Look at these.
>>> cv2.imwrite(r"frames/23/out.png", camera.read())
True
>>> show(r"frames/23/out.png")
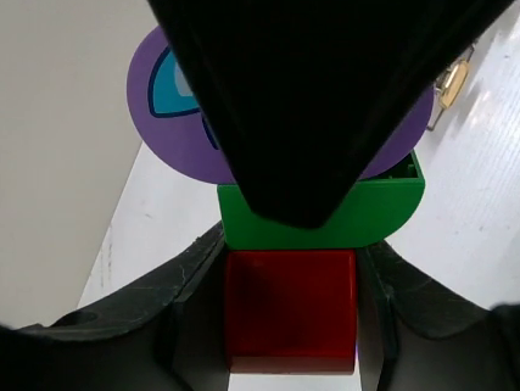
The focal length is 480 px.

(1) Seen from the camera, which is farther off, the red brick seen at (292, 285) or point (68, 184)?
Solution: Point (68, 184)
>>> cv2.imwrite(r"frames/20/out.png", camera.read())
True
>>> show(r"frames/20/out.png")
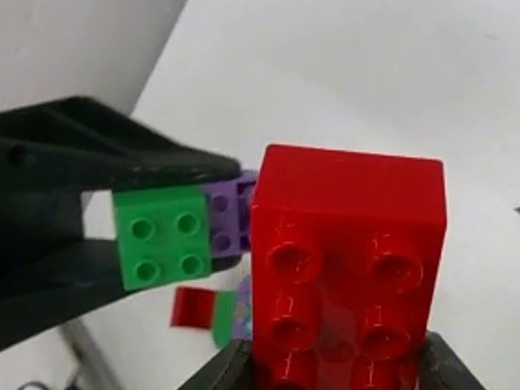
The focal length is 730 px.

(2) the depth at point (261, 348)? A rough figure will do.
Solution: 13 cm
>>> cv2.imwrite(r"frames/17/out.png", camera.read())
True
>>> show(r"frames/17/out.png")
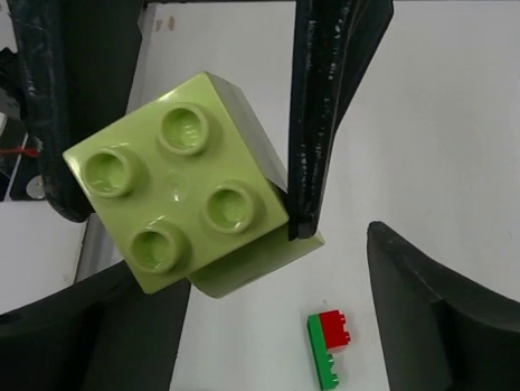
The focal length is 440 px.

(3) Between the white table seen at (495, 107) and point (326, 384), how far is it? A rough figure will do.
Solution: 41 cm
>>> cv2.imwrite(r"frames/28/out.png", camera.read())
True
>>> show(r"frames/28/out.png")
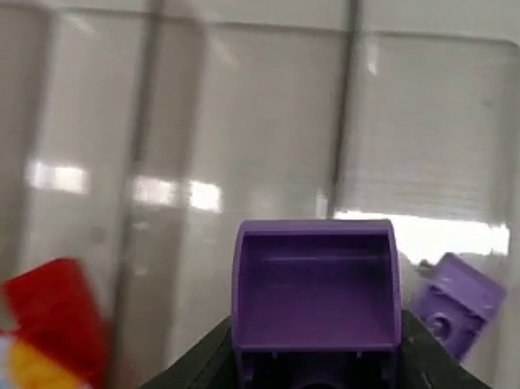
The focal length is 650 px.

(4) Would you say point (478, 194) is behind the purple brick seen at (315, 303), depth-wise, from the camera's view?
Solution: Yes
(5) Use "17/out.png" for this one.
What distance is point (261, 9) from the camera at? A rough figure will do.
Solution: 66 cm
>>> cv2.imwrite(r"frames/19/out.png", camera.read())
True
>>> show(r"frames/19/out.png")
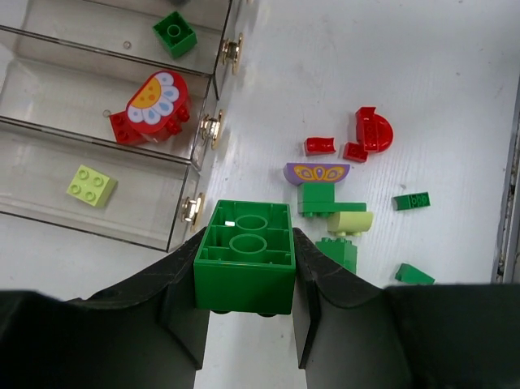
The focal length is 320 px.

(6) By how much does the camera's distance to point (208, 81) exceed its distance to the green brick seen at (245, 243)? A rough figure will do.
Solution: 16 cm
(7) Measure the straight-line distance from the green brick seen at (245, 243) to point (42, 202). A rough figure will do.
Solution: 30 cm
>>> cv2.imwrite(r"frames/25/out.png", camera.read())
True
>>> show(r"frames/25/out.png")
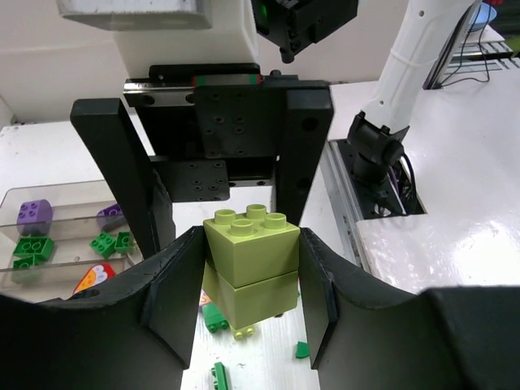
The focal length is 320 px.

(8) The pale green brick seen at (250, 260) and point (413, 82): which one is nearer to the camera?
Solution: The pale green brick seen at (250, 260)
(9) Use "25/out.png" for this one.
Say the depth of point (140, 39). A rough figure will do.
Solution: 13 cm
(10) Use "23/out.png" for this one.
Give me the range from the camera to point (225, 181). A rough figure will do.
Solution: 11 cm
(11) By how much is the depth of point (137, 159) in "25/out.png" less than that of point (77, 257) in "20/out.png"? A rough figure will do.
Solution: 17 cm
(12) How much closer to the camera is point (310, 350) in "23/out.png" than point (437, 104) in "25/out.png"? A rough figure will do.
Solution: 63 cm
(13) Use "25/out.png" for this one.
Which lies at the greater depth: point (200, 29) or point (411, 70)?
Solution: Point (411, 70)
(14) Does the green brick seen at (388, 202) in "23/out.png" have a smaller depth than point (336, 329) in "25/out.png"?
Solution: No
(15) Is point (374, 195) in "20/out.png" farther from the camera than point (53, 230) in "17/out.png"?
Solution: No
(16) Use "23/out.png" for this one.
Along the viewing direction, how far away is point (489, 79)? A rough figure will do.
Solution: 37 cm
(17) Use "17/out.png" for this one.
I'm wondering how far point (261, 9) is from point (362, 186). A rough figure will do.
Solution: 33 cm
